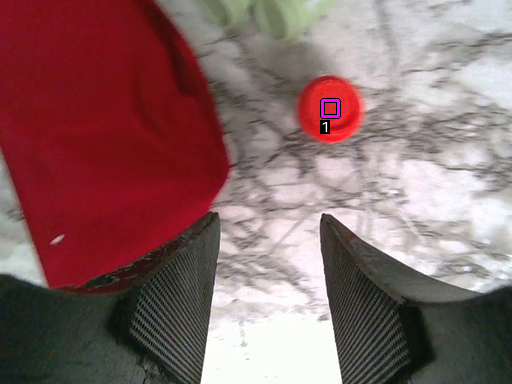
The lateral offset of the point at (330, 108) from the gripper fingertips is 1.5 in right.
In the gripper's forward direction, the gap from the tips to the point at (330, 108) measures 2.6 in.
